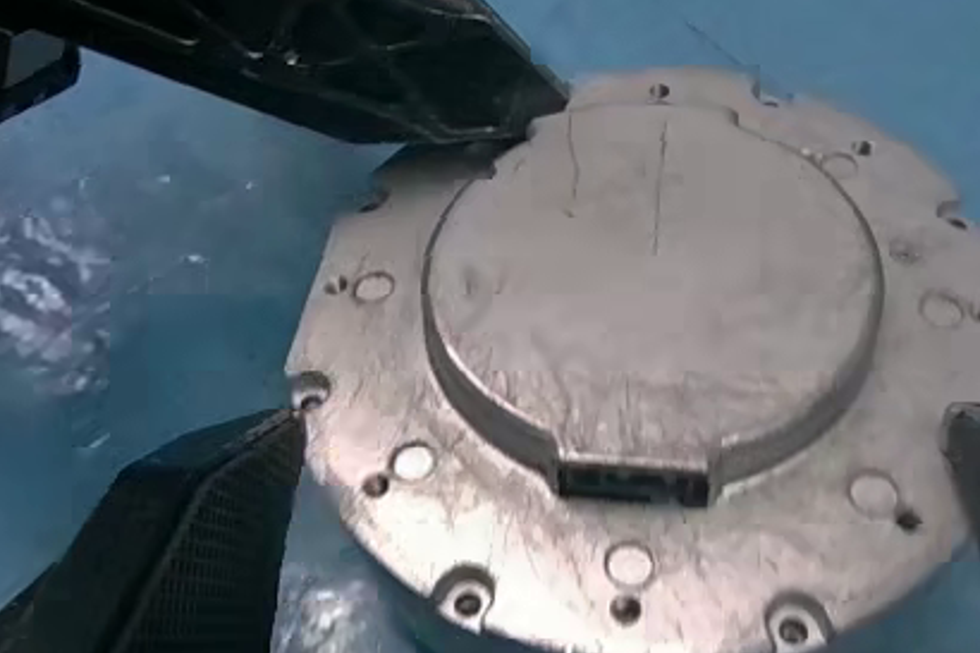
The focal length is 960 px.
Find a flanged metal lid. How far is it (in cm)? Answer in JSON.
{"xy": [629, 367], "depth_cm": 10.9}
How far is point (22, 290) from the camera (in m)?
0.18
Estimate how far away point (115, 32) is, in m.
0.12
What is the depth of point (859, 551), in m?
0.10
